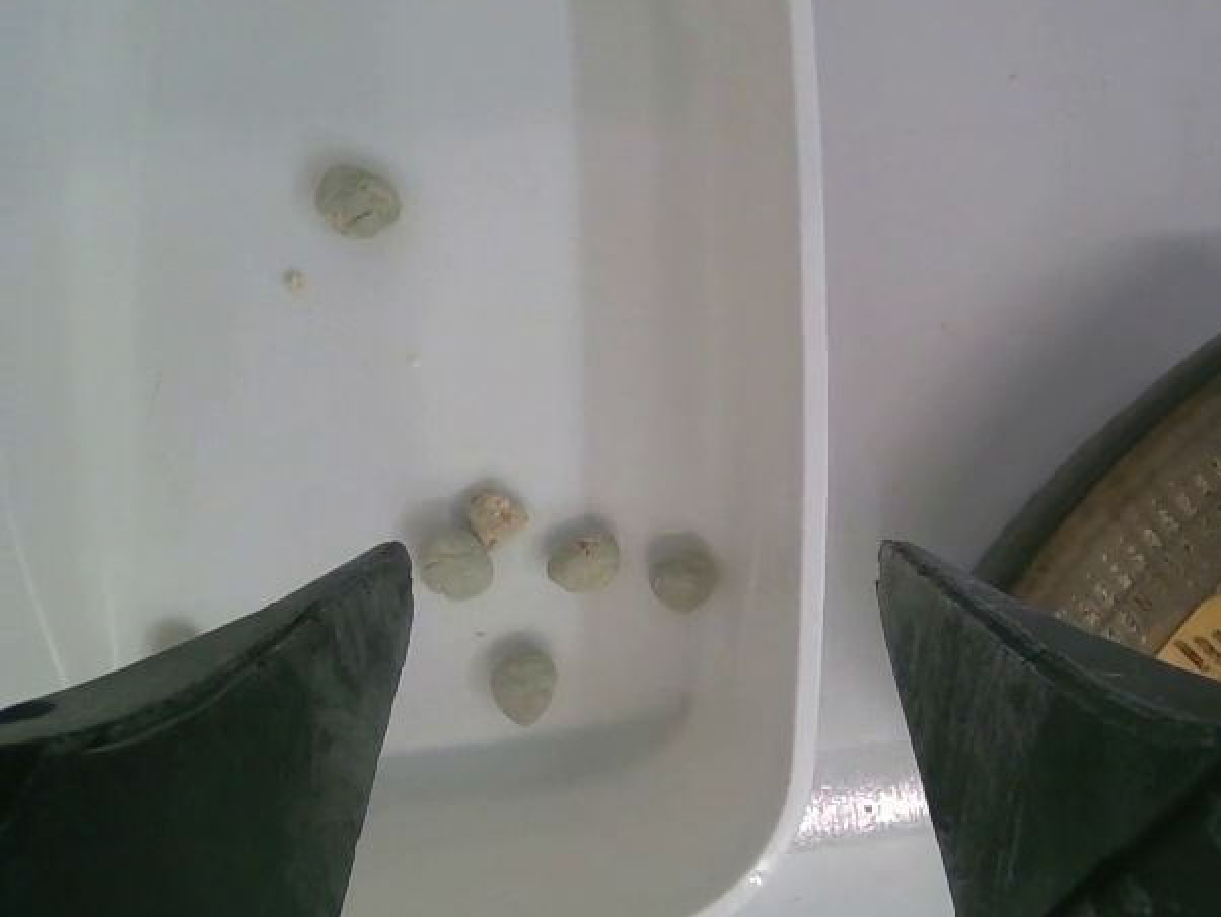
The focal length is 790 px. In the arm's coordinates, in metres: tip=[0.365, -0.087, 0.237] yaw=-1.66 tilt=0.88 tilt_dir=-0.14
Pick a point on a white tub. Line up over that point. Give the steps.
White tub: pixel (802, 384)
Where the gripper would land: (623, 509)
Error right in the picture ≈ 0.064 m
Error up in the picture ≈ 0.048 m
Picture right, in the arm's axes = (cos(yaw), sin(yaw)) = (cos(-1.66), sin(-1.66)) = (-0.089, -0.996)
Picture up, in the arm's axes = (-sin(yaw), cos(yaw)) = (0.996, -0.089)
Move = error right × picture right + error up × picture up = 0.064 × (-0.089, -0.996) + 0.048 × (0.996, -0.089) = (0.042, -0.068) m
Goal = tip + move = (0.365, -0.087) + (0.042, -0.068) = (0.407, -0.155) m
Length of the move = √(0.042² + (-0.068)²) = 0.080 m
Lined up before the move (within 0.02 m)? 0.080 ≥ 0.02, so no
